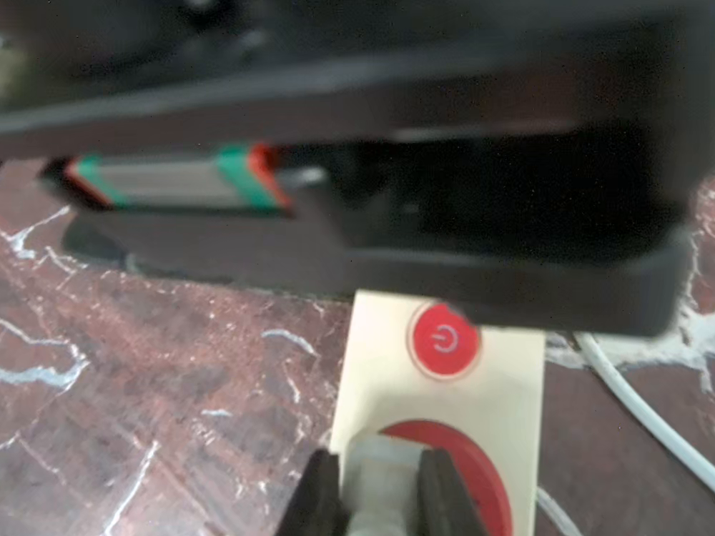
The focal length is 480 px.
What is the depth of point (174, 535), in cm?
13.1
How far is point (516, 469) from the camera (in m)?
0.111
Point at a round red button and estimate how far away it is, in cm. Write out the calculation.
Pixel: (443, 338)
Edges: (413, 321), (471, 365)
Apparent span = √((471 − 413)² + (365 − 321)²) = 73 px
Real span ≈ 1.7 cm
Distance = focal length × real span ÷ apparent span = 480 × 1.7 ÷ 73 = 11.2 cm
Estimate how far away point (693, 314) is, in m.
0.144
